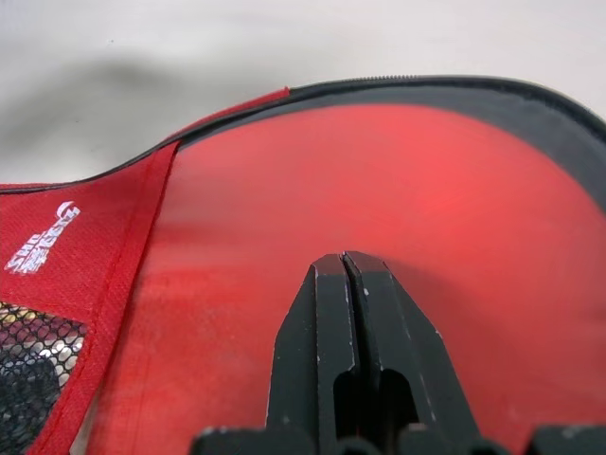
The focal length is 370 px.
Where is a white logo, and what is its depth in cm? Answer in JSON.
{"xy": [44, 238], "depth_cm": 12.9}
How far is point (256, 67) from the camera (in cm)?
22.2
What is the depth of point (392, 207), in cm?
11.7
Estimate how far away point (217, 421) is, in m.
0.09
